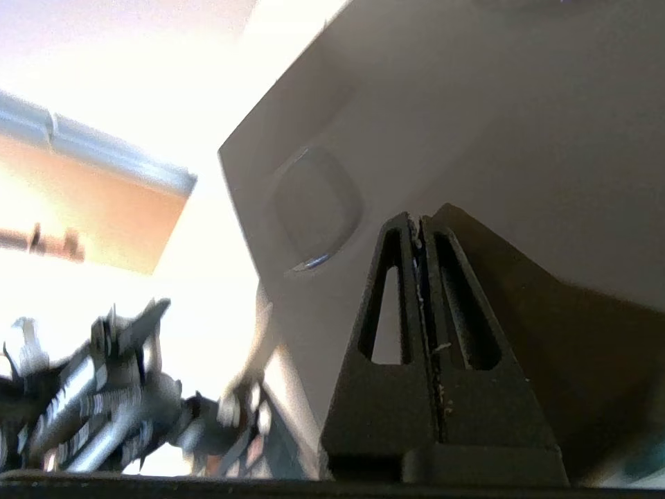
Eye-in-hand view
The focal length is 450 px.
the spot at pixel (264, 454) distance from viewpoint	58.1 cm
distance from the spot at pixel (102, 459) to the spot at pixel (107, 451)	1.0 cm
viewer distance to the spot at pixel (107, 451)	50.1 cm
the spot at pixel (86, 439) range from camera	50.0 cm
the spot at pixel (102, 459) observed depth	50.3 cm
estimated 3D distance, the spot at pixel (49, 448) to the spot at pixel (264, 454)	23.2 cm
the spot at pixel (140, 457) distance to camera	51.6 cm
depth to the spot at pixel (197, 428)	54.3 cm
